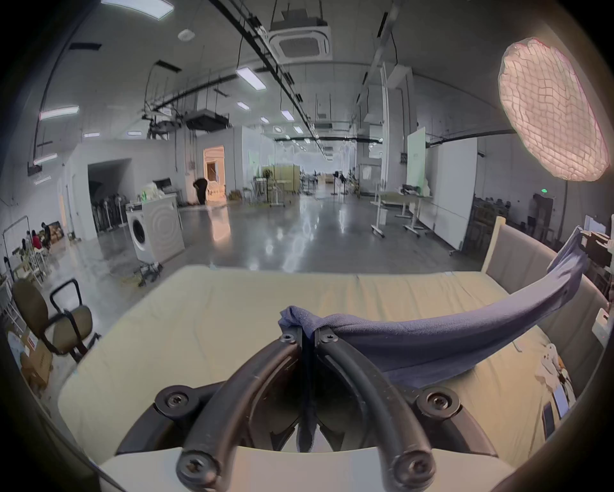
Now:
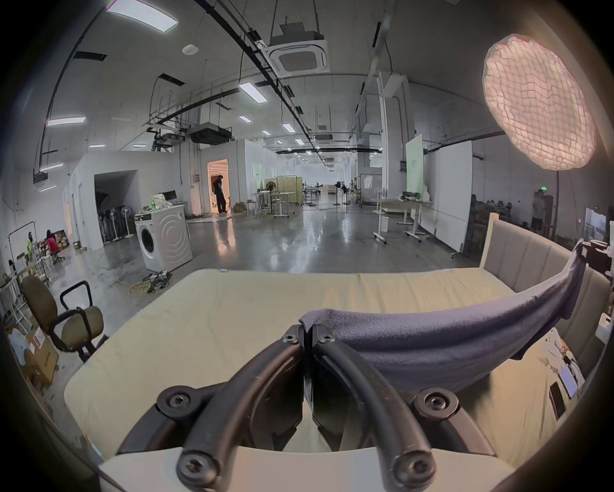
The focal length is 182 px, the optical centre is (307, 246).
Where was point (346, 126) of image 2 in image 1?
[346, 115]
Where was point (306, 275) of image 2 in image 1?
[301, 275]
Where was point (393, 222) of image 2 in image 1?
[391, 215]
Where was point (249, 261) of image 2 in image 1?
[243, 252]
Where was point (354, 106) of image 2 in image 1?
[356, 95]
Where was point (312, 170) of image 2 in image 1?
[311, 159]
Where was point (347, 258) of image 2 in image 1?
[344, 251]
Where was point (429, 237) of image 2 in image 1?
[428, 232]
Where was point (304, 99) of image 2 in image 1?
[305, 86]
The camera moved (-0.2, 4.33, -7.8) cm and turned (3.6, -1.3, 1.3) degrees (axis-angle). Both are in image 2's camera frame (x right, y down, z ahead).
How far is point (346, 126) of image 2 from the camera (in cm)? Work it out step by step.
Same point in image 1: (346, 115)
Lens distortion: too large to triangulate
Depth ~ 680.4 cm
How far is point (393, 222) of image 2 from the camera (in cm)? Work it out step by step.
Same point in image 1: (391, 215)
Lens distortion: too large to triangulate
Depth ~ 444.7 cm
